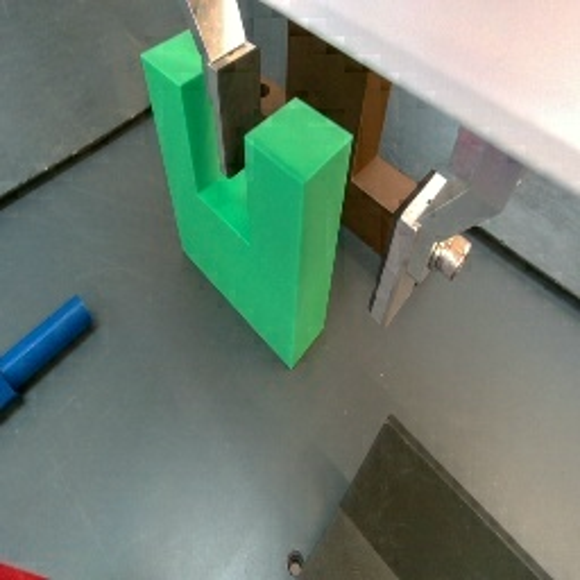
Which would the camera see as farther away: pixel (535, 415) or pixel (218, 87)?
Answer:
pixel (535, 415)
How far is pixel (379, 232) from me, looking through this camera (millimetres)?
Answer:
approximately 234 millimeters
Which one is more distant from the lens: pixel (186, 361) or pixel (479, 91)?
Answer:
pixel (186, 361)
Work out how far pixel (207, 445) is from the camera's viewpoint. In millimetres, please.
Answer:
approximately 180 millimeters
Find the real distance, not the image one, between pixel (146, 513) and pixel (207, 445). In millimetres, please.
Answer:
approximately 35 millimeters
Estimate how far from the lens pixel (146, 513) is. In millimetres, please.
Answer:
approximately 165 millimeters
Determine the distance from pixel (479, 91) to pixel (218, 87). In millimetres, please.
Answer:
approximately 109 millimeters
